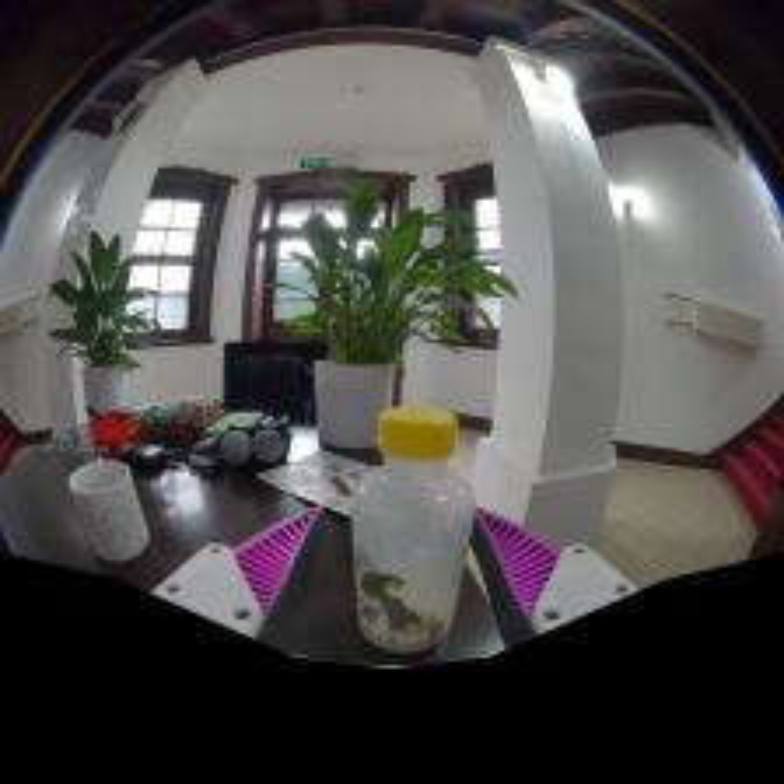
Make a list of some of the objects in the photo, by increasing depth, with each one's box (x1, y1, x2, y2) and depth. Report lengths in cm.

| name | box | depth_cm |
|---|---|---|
| plastic bottle | [354, 406, 476, 651] | 13.3 |
| paper sheet | [259, 452, 374, 518] | 42.7 |
| white plant pot | [315, 360, 396, 448] | 55.0 |
| green potted plant | [273, 182, 518, 448] | 58.9 |
| black computer monitor | [224, 343, 326, 424] | 98.2 |

